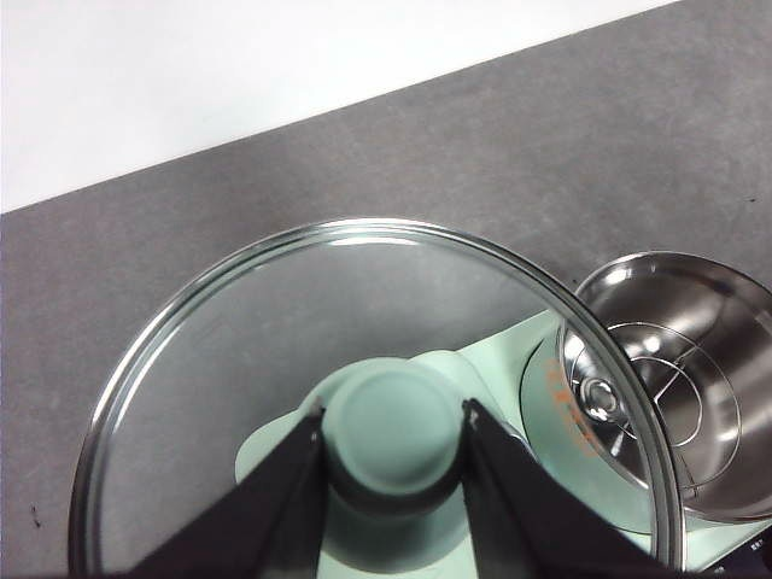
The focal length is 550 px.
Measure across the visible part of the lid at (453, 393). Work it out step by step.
Actual span ≈ 15.2 cm
Endpoints: (102, 397), (643, 391)
Span in the image = sqrt((643 - 102)^2 + (397 - 391)^2) = 541 px
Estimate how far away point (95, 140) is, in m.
0.481
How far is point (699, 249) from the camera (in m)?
0.523
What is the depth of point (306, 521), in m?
0.099
